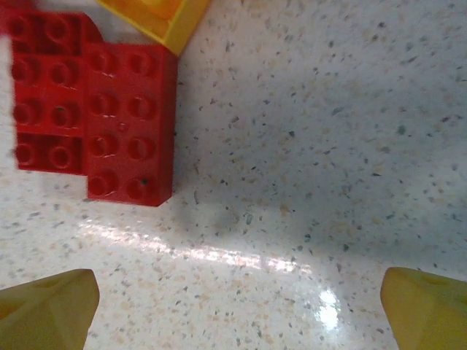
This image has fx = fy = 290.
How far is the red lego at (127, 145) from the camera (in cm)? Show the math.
Physical size ~ 6.0 cm
Endpoints: (126, 202), (131, 45)
Apparent size = sqrt((131 - 126)**2 + (202 - 45)**2) = 157 px
Distance = focal length * physical size / apparent size = 290 * 6.0 / 157 = 11.1 cm
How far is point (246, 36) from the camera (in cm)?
12.0
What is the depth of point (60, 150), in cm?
11.7
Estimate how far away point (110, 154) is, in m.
0.112
